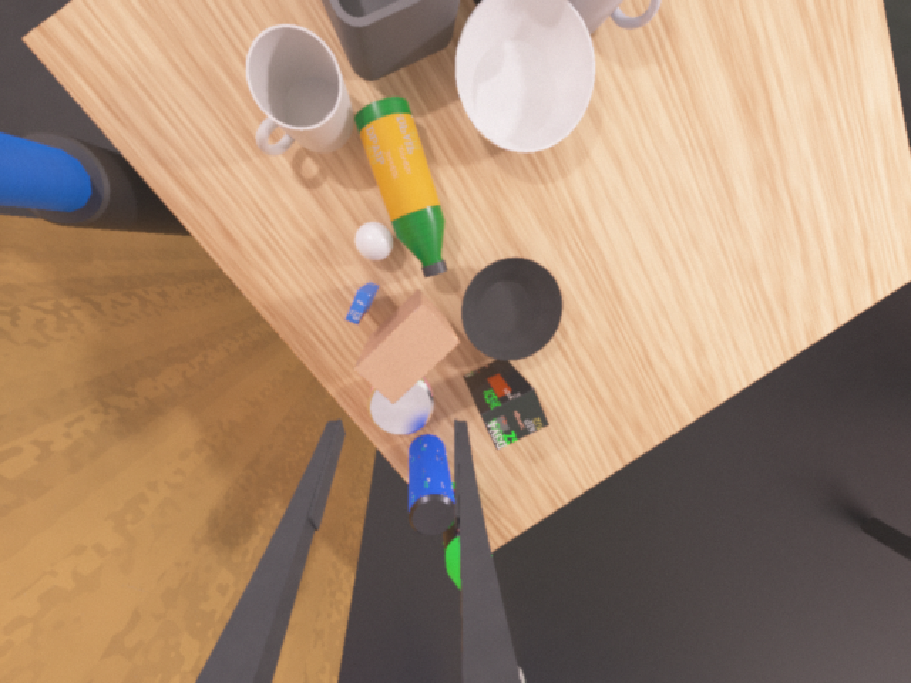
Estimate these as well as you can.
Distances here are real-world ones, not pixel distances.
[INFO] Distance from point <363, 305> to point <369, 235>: 9.2 cm
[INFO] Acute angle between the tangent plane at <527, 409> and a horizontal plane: 0°
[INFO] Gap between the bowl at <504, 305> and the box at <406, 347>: 1.6 cm
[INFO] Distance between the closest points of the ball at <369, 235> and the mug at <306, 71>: 8.5 cm
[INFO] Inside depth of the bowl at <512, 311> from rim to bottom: 3.5 cm
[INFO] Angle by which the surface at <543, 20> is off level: 61°
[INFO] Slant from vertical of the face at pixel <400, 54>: 0°
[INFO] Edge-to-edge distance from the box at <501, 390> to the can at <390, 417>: 4.7 cm
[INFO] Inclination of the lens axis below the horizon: 74°
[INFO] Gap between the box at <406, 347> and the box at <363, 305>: 2.4 cm
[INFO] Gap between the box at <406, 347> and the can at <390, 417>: 0.8 cm
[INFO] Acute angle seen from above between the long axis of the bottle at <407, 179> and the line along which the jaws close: 71°
